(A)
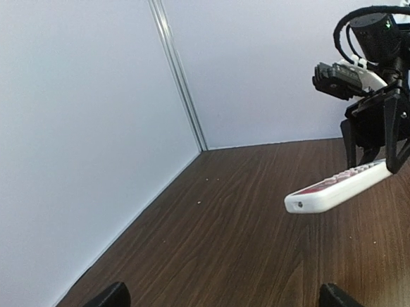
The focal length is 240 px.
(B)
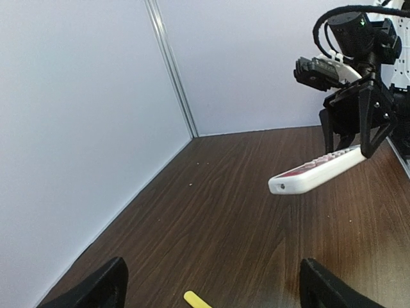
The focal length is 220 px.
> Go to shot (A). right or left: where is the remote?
right
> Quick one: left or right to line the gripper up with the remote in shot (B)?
right
